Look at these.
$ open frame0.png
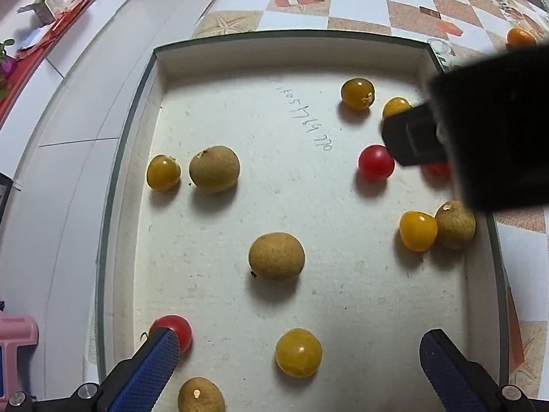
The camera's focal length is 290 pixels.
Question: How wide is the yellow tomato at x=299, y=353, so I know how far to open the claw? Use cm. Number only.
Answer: 2.2

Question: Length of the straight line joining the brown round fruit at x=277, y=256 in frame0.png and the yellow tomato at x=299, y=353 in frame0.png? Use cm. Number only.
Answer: 4.6

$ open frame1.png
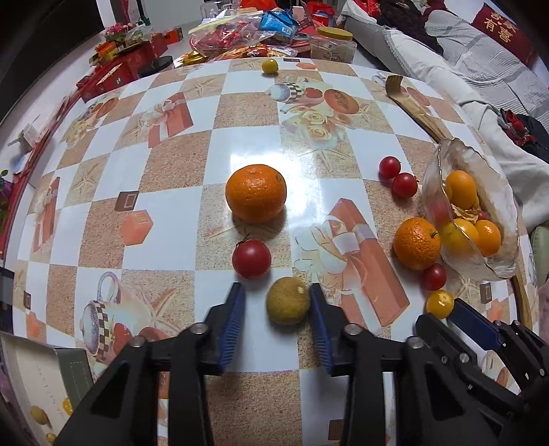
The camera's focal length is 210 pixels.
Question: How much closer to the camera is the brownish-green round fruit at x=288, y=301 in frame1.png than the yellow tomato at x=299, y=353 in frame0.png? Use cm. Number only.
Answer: 2.3

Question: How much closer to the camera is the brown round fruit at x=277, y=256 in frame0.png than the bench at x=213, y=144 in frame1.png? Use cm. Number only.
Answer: 3.8

